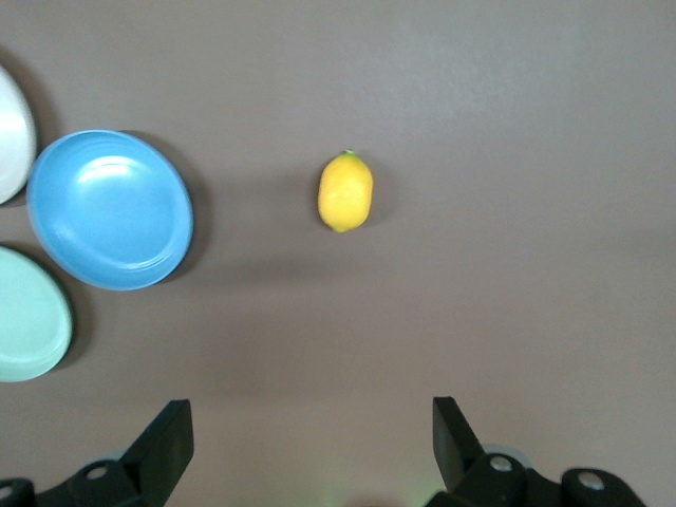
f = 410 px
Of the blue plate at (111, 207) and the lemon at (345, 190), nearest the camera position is the lemon.
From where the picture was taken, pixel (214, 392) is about 604 millimetres away.
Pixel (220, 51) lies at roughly 469 millimetres from the camera.
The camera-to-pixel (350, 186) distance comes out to 446 millimetres.
